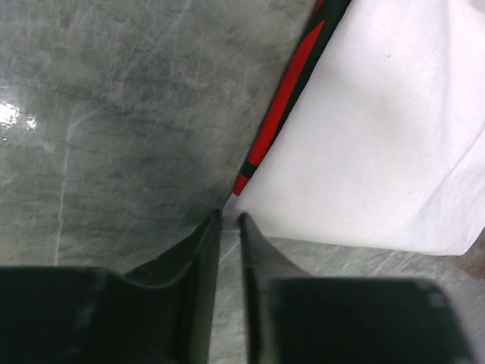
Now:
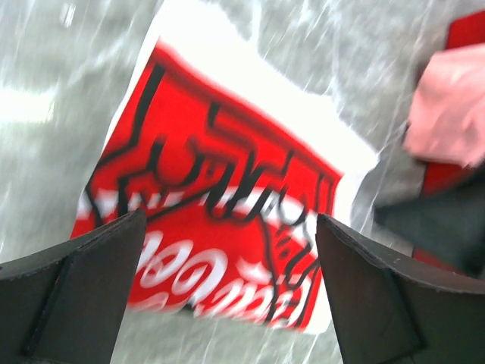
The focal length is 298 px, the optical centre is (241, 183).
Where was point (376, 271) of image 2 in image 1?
on the gripper
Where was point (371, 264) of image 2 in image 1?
on the gripper
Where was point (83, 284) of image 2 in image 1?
on the gripper
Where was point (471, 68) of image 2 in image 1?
out of view
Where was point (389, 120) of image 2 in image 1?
out of view
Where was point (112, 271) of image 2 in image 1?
on the gripper
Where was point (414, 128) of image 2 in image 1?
out of view
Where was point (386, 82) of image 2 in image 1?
out of view
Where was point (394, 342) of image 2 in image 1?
on the gripper
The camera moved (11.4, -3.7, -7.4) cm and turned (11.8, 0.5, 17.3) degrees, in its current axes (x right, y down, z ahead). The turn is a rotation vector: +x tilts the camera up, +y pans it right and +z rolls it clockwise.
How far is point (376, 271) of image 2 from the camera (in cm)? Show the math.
Same point in image 1: it moves with the camera, so can't triangulate
Depth by eye ~ 8.2 cm
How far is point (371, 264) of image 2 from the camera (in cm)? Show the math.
Same point in image 1: it moves with the camera, so can't triangulate
Depth by eye ~ 8.5 cm
